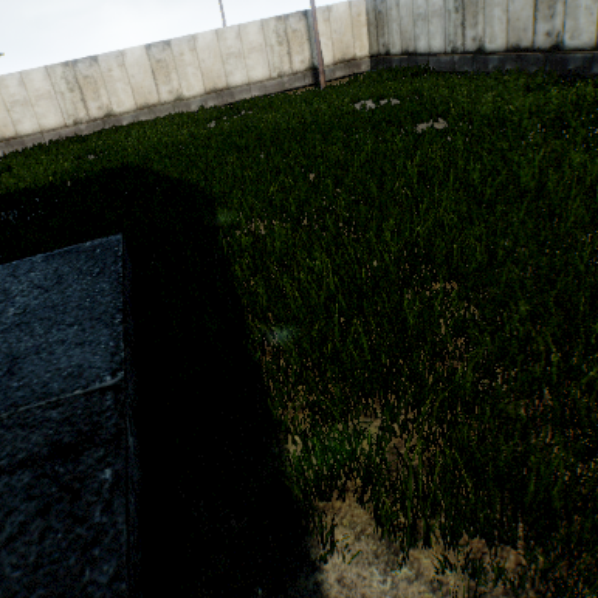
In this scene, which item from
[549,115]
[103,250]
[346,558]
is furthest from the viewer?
[549,115]

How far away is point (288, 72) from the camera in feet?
85.8

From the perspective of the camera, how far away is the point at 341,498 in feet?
12.7

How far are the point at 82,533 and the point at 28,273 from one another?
515 cm

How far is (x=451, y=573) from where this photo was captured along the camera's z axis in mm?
3299

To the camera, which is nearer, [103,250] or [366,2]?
[103,250]

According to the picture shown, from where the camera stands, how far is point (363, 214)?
816cm

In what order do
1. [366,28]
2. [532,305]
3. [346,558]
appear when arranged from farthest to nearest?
[366,28] → [532,305] → [346,558]

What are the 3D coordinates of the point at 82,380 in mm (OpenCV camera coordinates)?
(-1999, 741, 4428)

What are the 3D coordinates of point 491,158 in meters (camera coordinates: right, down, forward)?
(3.48, -2.60, 9.35)

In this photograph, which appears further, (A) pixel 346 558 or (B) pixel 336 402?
(B) pixel 336 402

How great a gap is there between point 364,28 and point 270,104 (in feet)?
30.3

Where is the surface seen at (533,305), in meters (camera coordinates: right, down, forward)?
(2.29, 0.05, 5.20)

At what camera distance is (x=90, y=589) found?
2.71 metres

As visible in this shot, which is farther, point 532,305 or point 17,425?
point 532,305

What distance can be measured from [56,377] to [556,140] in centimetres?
942

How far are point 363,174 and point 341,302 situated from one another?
5.15m

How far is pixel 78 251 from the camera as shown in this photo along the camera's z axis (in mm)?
7487

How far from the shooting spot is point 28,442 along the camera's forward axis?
12.5 ft

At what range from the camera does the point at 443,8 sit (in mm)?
20386

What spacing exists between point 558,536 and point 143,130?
20.0m

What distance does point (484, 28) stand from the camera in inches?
737

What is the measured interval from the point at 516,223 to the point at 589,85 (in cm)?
741
